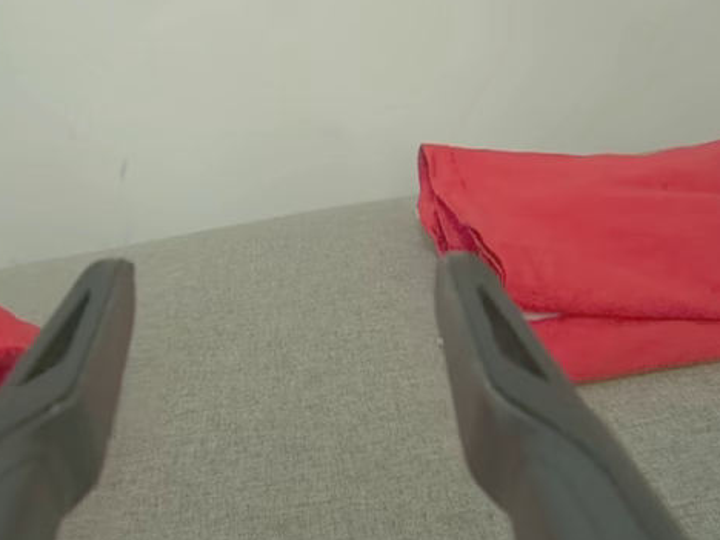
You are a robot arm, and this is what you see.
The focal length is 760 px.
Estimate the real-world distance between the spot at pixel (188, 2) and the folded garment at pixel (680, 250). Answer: Straight line: 41.6 centimeters.
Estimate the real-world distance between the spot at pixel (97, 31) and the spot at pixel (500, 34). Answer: Straight line: 32.3 centimeters.
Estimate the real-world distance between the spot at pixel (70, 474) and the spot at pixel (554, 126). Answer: Straight line: 62.3 centimeters.
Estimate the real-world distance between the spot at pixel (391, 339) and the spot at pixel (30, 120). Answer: Straight line: 41.8 centimeters.
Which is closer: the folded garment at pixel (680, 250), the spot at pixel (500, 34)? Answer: The folded garment at pixel (680, 250) is closer.
